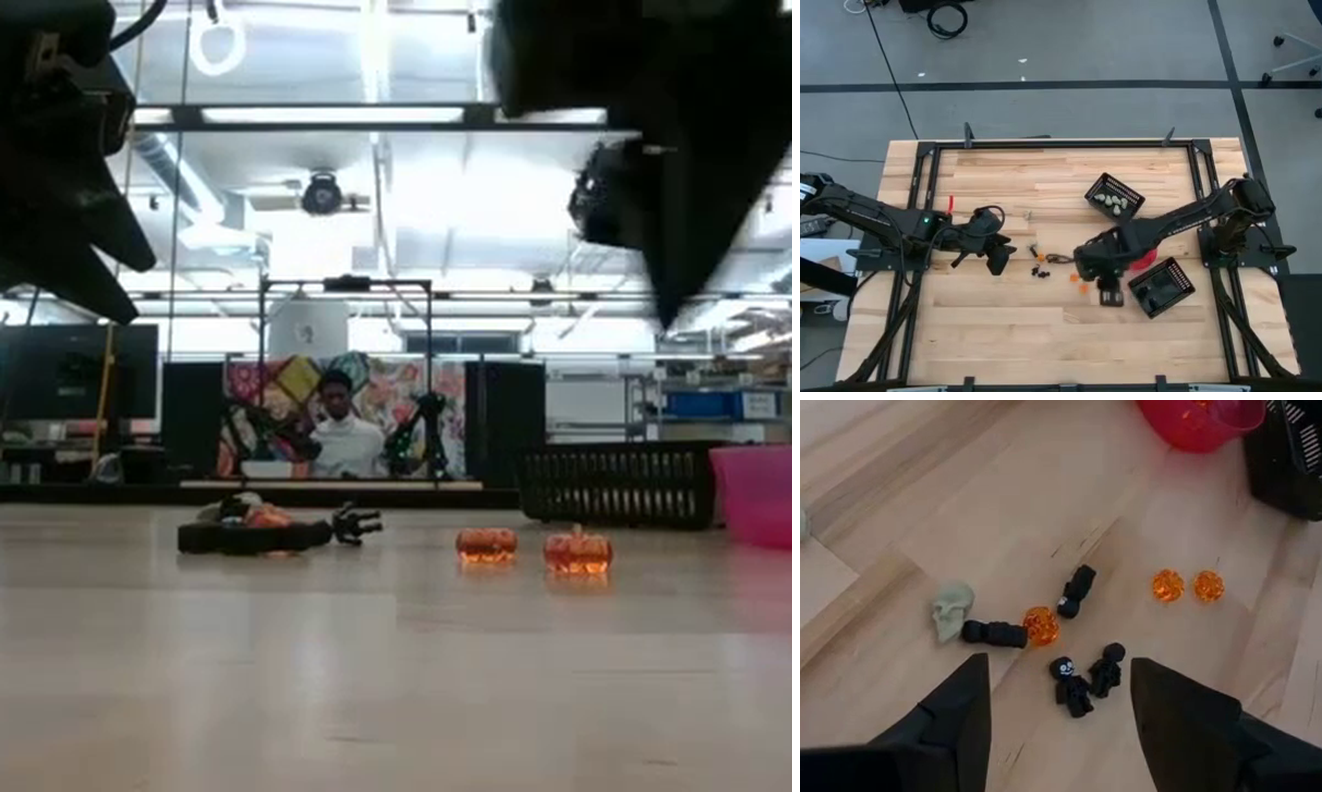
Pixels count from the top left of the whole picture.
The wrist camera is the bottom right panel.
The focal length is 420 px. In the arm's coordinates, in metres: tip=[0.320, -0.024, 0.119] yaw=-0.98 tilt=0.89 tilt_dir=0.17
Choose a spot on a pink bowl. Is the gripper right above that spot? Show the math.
Pink bowl: pixel (1196, 408)
Spot straight below the gripper: (955, 738)
Error right in the picture ≈ 0.160 m
Error up in the picture ≈ 0.261 m
Picture right, in the arm's axes = (cos(yaw), sin(yaw)) = (cos(-0.98), sin(-0.98)) = (0.557, -0.830)
Picture up, in the arm's axes = (-sin(yaw), cos(yaw)) = (0.830, 0.557)
Move = error right × picture right + error up × picture up = 0.160 × (0.557, -0.830) + 0.261 × (0.830, 0.557) = (0.306, 0.013) m
New position = tip + move = (0.320, -0.024) + (0.306, 0.013) = (0.626, -0.011) m
Distance to move = √(0.306² + 0.013²) = 0.306 m
Lined up (within 0.02 m)? 0.306 ≥ 0.02, so no
